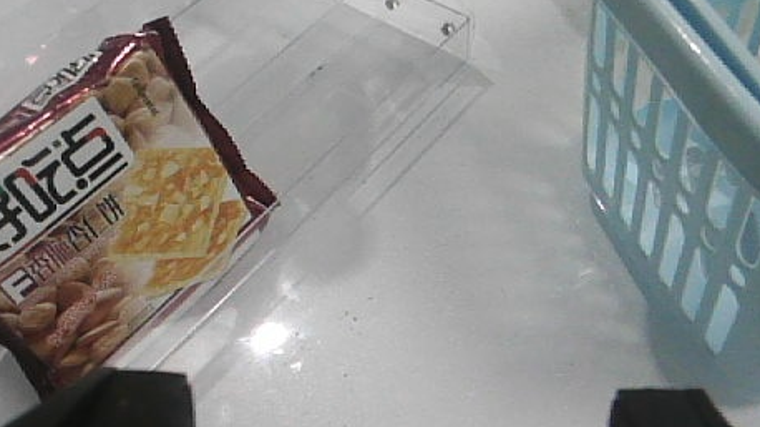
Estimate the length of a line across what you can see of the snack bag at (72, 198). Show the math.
Actual size ~ 11.0 cm
Edge pixels: (10, 114), (155, 310)
Apparent size = sqrt((155 - 10)**2 + (310 - 114)**2) = 244 px
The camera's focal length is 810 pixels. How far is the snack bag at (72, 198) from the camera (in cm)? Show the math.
Depth = focal length * actual size / apparent size = 810 * 11.0 / 244 = 36.5 cm
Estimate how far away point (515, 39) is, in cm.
53.3
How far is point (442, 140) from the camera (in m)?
0.48
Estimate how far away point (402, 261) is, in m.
0.44
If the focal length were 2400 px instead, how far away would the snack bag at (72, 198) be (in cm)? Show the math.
Depth = focal length * actual size / apparent size = 2400 * 11.0 / 244 = 108.2 cm
